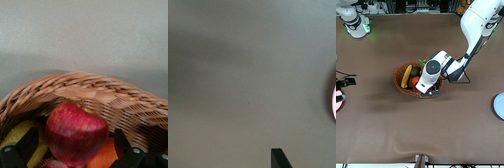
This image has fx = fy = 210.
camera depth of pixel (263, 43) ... 37 centimeters.
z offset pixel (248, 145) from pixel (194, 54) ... 8 centimeters.
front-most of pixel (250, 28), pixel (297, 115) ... Pixel (250, 28).
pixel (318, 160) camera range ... 47 centimeters.
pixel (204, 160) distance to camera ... 49 centimeters.
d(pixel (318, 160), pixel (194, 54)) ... 34 centimeters.
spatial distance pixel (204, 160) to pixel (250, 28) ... 32 centimeters.
